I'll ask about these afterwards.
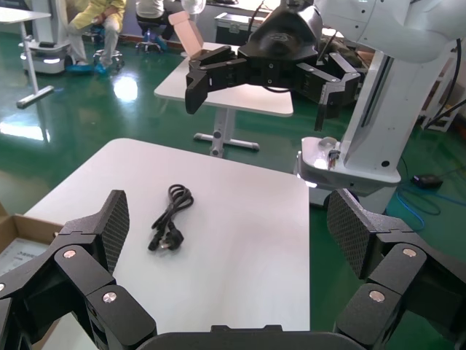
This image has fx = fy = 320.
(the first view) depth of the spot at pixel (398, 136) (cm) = 177
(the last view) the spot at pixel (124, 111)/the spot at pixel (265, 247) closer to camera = spot at pixel (265, 247)
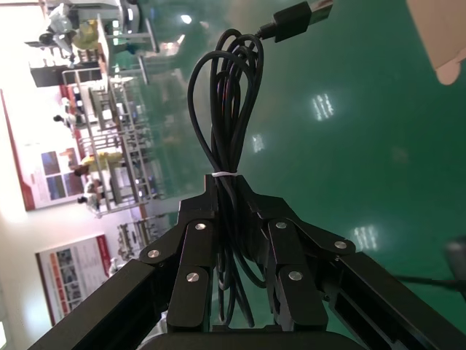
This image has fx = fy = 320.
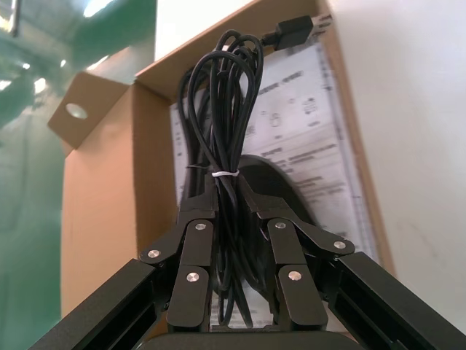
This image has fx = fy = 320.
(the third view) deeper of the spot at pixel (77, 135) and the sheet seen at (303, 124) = spot at pixel (77, 135)
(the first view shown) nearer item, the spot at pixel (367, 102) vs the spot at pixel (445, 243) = spot at pixel (367, 102)
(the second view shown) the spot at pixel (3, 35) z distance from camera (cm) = 478
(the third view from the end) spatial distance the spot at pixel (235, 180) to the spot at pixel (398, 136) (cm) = 128
